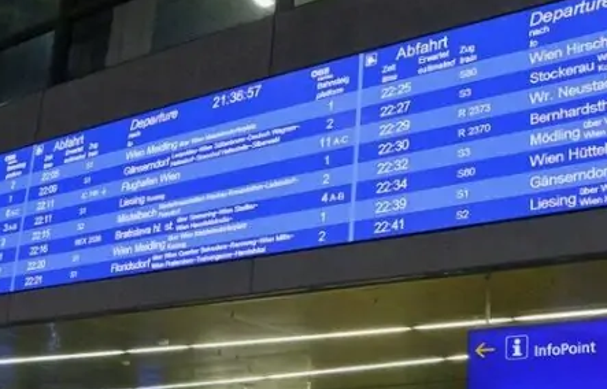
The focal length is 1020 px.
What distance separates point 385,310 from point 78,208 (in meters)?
2.73

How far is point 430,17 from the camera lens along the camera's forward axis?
272 inches

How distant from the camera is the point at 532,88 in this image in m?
6.08

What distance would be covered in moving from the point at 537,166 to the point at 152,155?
10.9ft

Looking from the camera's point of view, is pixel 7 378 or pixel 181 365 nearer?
pixel 181 365

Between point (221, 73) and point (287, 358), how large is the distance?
318cm

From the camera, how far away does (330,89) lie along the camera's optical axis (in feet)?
23.4

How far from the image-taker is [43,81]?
10.2 m

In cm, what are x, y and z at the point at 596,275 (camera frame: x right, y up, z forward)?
(177, -49, 615)

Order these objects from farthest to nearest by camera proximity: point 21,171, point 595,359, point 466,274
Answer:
point 21,171
point 466,274
point 595,359

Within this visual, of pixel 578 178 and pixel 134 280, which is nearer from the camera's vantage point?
pixel 578 178

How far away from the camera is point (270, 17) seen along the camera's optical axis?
25.9 ft

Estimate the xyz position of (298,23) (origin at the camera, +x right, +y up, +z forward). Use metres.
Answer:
(-0.04, 1.28, 7.65)

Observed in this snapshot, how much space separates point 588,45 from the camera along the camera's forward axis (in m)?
5.99

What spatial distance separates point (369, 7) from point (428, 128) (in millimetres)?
1266

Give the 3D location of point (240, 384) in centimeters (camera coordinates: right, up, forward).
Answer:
(-72, -216, 1157)

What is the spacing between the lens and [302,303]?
7.38m

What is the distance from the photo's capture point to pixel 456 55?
21.5ft

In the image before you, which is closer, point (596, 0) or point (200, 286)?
point (596, 0)

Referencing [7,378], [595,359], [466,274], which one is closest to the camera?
[595,359]

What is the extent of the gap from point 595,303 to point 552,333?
1505 millimetres

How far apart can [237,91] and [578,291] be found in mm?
2907

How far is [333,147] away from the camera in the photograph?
6.87 metres
